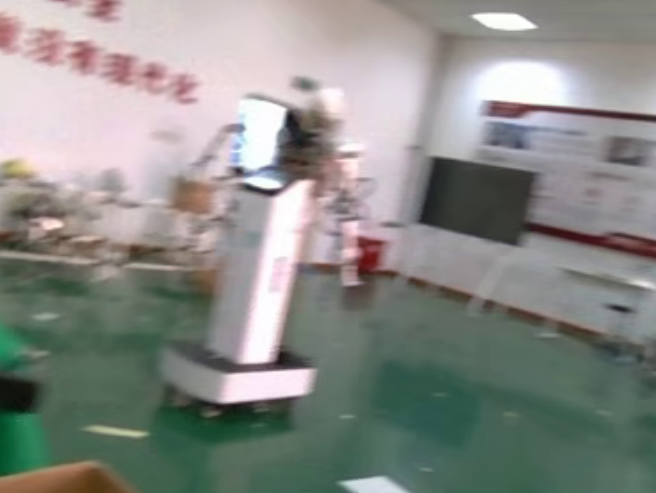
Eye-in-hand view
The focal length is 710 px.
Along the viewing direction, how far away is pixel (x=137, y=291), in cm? About 537.9 cm.
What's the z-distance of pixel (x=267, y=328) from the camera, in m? About 3.338 m.
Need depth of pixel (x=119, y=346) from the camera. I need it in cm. About 400.5 cm.
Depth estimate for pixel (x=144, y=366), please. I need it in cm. About 375.7 cm.
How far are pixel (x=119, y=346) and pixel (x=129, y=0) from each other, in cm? About 351.7 cm.
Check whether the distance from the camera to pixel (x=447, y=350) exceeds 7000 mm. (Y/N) N.
